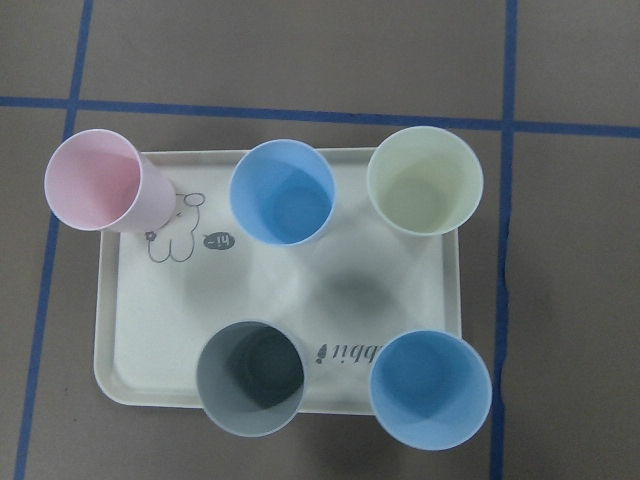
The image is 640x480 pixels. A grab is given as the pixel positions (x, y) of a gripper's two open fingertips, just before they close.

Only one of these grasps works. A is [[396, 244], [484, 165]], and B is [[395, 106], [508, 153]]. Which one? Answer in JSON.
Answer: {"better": "A", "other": "slips"}

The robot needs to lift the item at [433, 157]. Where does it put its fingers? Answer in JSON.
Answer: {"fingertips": [[370, 155], [480, 207]]}

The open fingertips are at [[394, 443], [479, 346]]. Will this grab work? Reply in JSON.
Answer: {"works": true}

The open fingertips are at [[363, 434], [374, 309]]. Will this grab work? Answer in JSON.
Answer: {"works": false, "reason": "slips"}

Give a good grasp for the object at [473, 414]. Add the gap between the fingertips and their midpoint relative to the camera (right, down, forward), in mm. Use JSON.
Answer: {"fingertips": [[389, 440], [482, 350]], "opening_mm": 90, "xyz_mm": [80, 106, 324]}

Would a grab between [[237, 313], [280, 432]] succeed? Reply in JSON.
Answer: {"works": true}

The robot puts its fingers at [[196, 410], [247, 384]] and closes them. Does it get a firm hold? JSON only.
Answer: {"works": true}

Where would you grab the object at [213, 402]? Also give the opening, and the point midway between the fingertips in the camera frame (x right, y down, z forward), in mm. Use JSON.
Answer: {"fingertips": [[226, 318], [284, 430]], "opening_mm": 90, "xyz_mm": [-47, 95, 336]}

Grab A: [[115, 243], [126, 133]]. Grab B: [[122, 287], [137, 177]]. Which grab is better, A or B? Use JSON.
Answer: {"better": "A", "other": "slips"}

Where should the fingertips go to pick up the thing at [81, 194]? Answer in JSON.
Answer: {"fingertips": [[81, 239], [133, 135]]}

